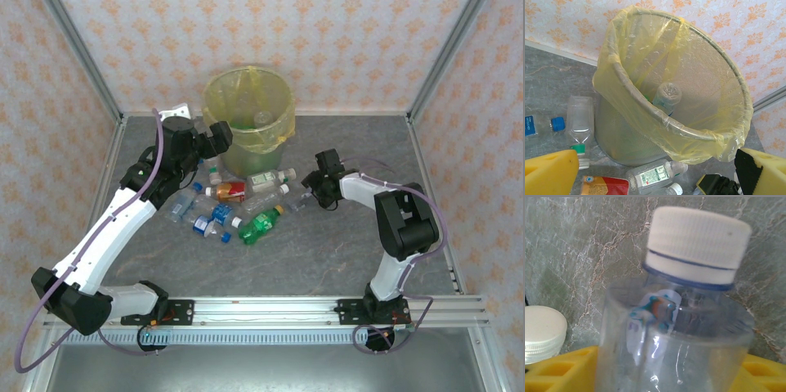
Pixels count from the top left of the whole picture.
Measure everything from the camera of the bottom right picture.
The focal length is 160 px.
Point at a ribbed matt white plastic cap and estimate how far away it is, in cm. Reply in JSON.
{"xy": [696, 241], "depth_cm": 7.1}
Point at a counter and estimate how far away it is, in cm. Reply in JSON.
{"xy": [586, 246], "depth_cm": 11.4}
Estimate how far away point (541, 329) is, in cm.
11.0
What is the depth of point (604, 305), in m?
0.113
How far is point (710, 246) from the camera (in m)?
0.071
